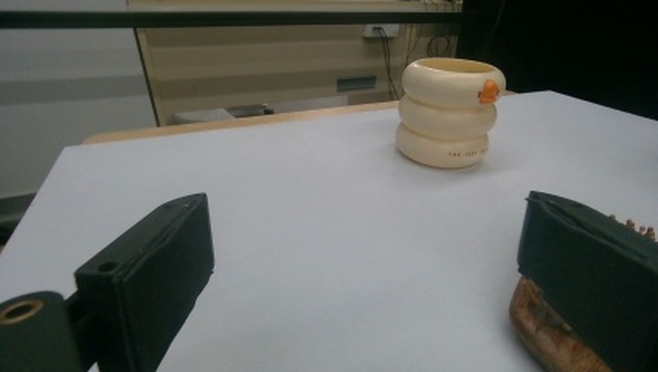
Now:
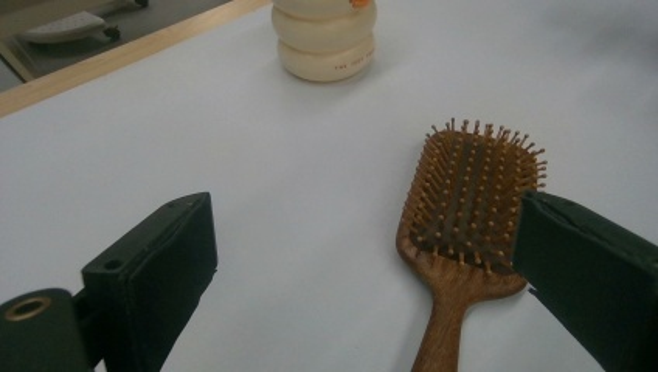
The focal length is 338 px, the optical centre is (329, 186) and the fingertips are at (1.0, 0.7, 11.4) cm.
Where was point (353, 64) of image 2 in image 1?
[466, 154]
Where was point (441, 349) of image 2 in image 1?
out of view
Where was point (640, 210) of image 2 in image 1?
out of view
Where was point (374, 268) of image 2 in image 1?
[477, 337]
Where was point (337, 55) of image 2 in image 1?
[453, 143]
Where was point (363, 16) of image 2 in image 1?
[486, 115]
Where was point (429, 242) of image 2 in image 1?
[553, 319]
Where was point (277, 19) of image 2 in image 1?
[404, 106]
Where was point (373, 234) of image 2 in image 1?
[476, 302]
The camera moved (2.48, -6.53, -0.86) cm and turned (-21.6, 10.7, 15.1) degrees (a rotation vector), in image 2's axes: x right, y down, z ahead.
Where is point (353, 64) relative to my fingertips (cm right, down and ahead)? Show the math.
In image 1: (466, 154)
Lens distortion: small
Corrected for the turn = (466, 154) rotated by (21.6, -10.7, -15.1) degrees = (378, -10)
Disparity in y = -10 - 64 = -74 px
Pixels from centre = -10 - 186 = -196 px
Depth = (focal length · move down - pixels from centre · move ahead) / disparity = (338 · (-6.53) - (-196) · (-0.86)) / (-74) = (-2207.14 - 168.56) / (-74) = -2375.7 / (-74) = 32.1 cm
Right of the camera = (x - centre x) · depth / focal length = (353 - 329) · 32.1 / 338 = 2.3 cm
Down from the camera = (y - centre y) · depth / focal length = (64 - 186) · 32.1 / 338 = -11.6 cm
Offset = (right, down, depth) - fingertips = (2.3, -11.6, 32.1) - (1.0, 0.7, 11.4) = (1.3, -12.3, 20.7) cm
Between the fingers? no
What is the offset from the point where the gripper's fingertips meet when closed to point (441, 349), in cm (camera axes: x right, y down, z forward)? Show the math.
In image 1: out of view, so can't triangulate
Depth by eye ≈ 17.3 cm
Right of the camera ≈ 5.8 cm
Down from the camera ≈ 8.5 cm
Offset = (right, down, depth) - fingertips = (5.8, 8.5, 17.3) - (1.0, 0.7, 11.4) = (4.8, 7.8, 5.9) cm
Between the fingers? no
